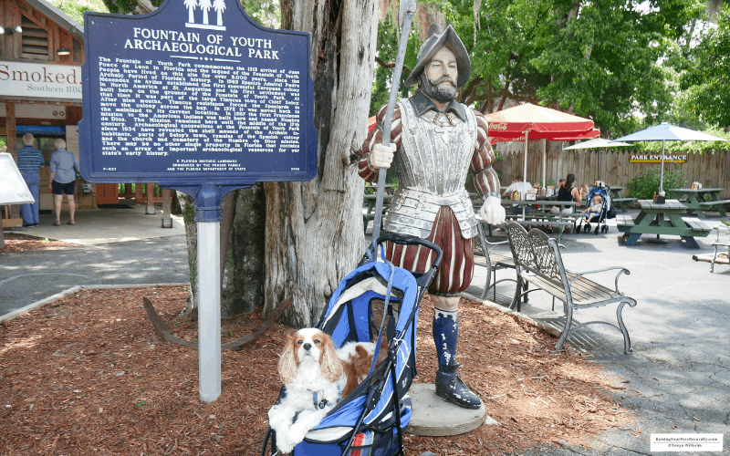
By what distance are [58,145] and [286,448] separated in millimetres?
12434

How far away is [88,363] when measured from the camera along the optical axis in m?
4.16

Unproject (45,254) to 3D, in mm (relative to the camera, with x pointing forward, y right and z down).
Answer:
(9195, -5565, 468)

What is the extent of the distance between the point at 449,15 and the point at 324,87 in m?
15.9

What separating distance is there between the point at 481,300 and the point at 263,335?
2.80m

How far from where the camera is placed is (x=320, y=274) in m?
4.73

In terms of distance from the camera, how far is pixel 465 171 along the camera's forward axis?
136 inches

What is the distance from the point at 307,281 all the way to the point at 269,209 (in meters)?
0.73

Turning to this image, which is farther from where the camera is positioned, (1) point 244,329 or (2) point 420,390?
(1) point 244,329

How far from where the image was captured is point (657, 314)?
6098 millimetres

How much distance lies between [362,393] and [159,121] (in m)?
1.99

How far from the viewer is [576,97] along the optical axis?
56.4 feet

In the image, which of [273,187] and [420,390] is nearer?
[420,390]

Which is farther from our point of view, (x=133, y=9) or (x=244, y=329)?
(x=133, y=9)

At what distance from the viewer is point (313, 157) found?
11.6ft

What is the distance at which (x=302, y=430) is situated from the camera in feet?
7.50

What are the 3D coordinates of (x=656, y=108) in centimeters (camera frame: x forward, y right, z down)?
(2480, 1368, -563)

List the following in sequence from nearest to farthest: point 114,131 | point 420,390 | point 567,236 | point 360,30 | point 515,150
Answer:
point 114,131 → point 420,390 → point 360,30 → point 567,236 → point 515,150

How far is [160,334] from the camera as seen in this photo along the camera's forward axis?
454cm

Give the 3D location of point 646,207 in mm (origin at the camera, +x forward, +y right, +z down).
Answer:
(11195, 5964, -435)

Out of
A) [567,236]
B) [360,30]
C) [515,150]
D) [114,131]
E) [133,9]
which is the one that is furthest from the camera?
[515,150]

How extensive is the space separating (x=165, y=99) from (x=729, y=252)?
9.03 meters

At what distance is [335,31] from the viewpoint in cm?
456
